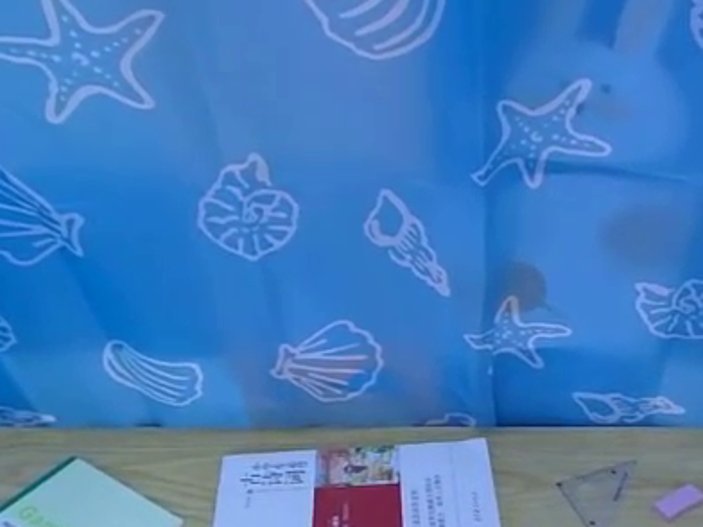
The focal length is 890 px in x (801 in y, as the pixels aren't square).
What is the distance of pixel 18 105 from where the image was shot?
2.016 ft

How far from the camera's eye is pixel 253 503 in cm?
74.3

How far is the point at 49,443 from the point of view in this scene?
2.814ft

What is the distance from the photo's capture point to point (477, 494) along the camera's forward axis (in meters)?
0.733

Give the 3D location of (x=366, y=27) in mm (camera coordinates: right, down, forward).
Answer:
(12, -160, 593)

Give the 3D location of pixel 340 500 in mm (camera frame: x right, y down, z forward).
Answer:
(-11, 222, 741)

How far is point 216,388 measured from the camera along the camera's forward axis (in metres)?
0.798

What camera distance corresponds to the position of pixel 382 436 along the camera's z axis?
808mm

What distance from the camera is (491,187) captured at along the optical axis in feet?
2.151

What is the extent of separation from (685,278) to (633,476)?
208 millimetres

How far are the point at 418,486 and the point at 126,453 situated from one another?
0.277 metres

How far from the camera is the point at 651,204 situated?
65.3 cm

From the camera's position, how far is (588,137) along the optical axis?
2.089 ft

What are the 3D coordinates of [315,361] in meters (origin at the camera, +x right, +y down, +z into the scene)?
(-0.031, 0.093, 0.772)
